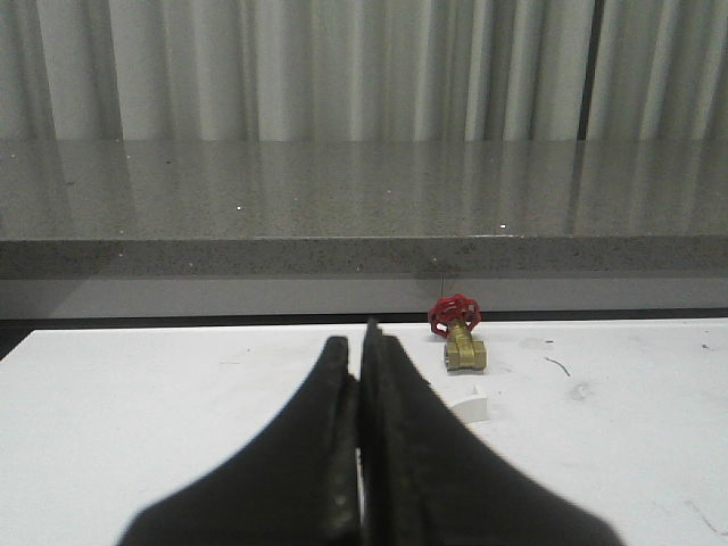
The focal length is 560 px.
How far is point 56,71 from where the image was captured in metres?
1.009

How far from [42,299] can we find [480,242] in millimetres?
453

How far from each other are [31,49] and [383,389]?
117.2 centimetres

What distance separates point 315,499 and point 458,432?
27 millimetres

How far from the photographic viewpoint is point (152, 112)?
1038 mm

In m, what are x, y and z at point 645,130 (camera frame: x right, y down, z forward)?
(0.522, -0.219, 1.047)

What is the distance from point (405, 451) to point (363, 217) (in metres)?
0.550

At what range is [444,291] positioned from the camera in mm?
591

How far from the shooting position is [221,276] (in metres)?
0.576

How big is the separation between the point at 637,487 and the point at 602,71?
83.5cm

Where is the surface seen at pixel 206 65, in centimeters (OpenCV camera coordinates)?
(-28.1, -32.4, 99.6)

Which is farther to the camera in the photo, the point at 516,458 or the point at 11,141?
the point at 11,141

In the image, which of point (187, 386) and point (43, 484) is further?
point (187, 386)

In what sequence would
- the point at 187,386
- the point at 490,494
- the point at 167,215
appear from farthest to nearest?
the point at 167,215 > the point at 187,386 > the point at 490,494

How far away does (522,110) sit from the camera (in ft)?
3.435

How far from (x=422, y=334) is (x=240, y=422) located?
0.682ft

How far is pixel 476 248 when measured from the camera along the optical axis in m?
0.567

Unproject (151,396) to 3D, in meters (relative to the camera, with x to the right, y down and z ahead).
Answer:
(-0.177, 0.124, 0.467)

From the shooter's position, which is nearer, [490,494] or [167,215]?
[490,494]

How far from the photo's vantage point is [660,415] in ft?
1.449

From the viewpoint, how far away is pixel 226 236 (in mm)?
567

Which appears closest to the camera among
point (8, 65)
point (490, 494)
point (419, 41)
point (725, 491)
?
point (490, 494)

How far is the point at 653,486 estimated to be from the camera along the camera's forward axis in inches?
14.58
